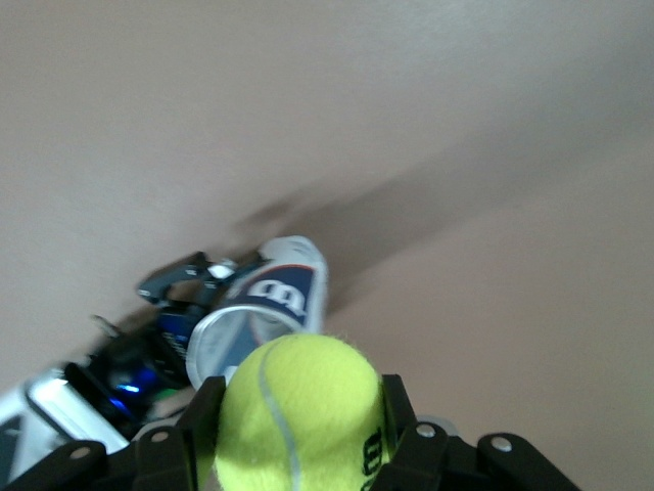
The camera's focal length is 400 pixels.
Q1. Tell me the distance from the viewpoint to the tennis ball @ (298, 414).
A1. around 117 millimetres

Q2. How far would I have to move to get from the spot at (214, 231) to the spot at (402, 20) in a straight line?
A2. around 277 millimetres

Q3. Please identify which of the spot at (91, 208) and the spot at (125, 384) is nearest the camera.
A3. the spot at (125, 384)

